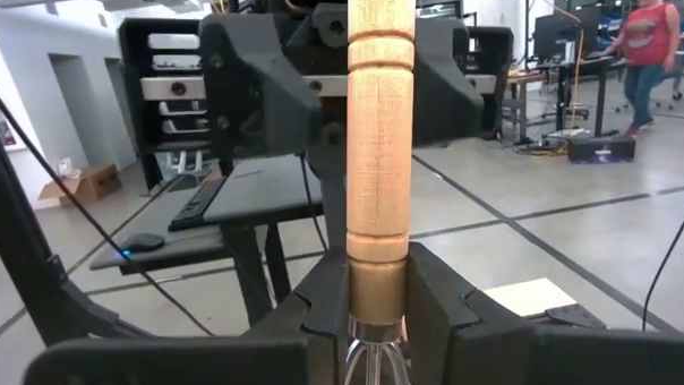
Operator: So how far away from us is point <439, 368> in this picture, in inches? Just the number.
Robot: 2.7
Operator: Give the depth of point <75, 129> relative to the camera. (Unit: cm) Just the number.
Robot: 511.7
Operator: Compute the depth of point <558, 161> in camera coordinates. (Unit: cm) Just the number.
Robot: 400.5
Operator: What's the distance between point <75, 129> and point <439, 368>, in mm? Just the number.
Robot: 6391
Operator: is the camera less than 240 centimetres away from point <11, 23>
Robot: no
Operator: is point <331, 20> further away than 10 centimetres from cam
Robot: yes
